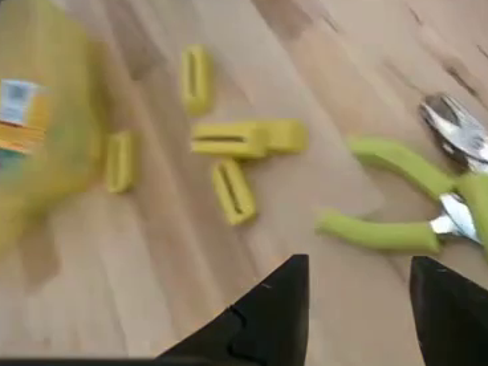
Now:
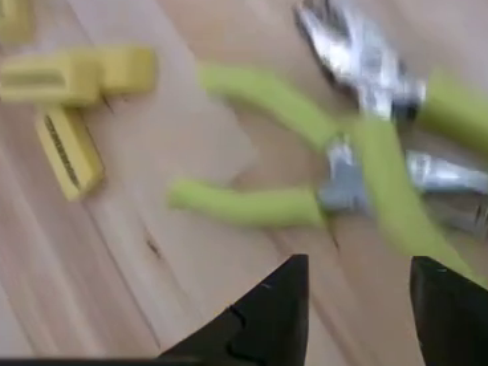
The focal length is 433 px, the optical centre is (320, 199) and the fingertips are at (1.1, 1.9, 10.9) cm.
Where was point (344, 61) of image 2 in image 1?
[456, 141]
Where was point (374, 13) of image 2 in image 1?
[476, 112]
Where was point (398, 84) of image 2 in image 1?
out of view
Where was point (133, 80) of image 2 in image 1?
[292, 144]
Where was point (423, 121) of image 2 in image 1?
out of view
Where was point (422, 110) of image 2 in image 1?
out of view
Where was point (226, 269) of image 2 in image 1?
[351, 282]
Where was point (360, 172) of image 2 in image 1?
[470, 212]
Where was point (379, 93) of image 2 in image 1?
[481, 163]
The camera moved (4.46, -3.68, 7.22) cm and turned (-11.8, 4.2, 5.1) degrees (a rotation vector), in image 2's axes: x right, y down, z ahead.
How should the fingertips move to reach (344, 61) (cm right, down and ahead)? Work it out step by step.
Same point in image 1: (456, 141)
Lens distortion: small
Corrected for the turn = (456, 141) rotated by (11.8, -4.2, -5.1) degrees = (418, 37)
Shift in x = 418 - 344 = 74 px
Pixels from centre = 418 - 320 = 98 px
Depth = (focal length * move right - pixels from centre * move ahead) / shift = (433 * 4.46 - 98 * 7.22) / 74 = (1931.18 - 707.56) / 74 = 1223.62 / 74 = 16.5 cm
Right of the camera = (x - centre x) * depth / focal length = (344 - 320) * 16.5 / 433 = 0.9 cm
Down from the camera = (y - centre y) * depth / focal length = (61 - 199) * 16.5 / 433 = -5.3 cm
Offset = (right, down, depth) - fingertips = (0.9, -5.3, 16.5) - (1.1, 1.9, 10.9) = (-0.2, -7.2, 5.6) cm
Between the fingers? no
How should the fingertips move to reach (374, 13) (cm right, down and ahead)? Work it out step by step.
Same point in image 1: (476, 112)
Lens distortion: small
Corrected for the turn = (476, 112) rotated by (11.8, -4.2, -5.1) degrees = (438, 4)
Shift in x = 438 - 374 = 64 px
Pixels from centre = 438 - 320 = 118 px
Depth = (focal length * move right - pixels from centre * move ahead) / shift = (433 * 4.46 - 118 * 7.22) / 64 = (1931.18 - 851.96) / 64 = 1079.22 / 64 = 16.9 cm
Right of the camera = (x - centre x) * depth / focal length = (374 - 320) * 16.9 / 433 = 2.1 cm
Down from the camera = (y - centre y) * depth / focal length = (13 - 199) * 16.9 / 433 = -7.3 cm
Offset = (right, down, depth) - fingertips = (2.1, -7.3, 16.9) - (1.1, 1.9, 10.9) = (1.0, -9.2, 6.0) cm
Between the fingers? no
